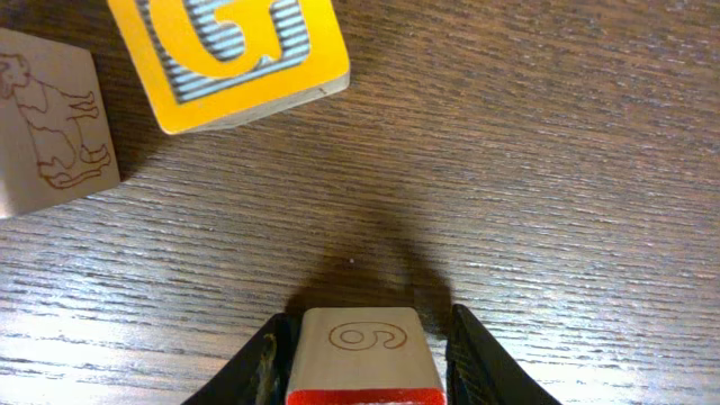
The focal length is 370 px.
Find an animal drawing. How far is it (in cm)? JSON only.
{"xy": [53, 108], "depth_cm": 7.0}
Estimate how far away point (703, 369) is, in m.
0.107
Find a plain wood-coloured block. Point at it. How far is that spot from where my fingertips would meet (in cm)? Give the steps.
Where the fingertips would meet: pixel (357, 332), depth ≈ 9.5 cm
Plain wood-coloured block: pixel (363, 363), depth ≈ 7.9 cm
Ahead = object depth − fingertip depth = 7.9 − 9.5 = -1.6 cm
Right of the fingertips ≈ 0.2 cm
Down from the fingertips ≈ 0.1 cm
Distance = √(ahead² + right² + down²) = √((-1.6)² + 0.2² + 0.1²) = 1.6 cm
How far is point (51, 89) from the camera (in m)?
0.070
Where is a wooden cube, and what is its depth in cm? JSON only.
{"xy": [59, 164], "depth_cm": 7.0}
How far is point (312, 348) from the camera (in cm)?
8.4
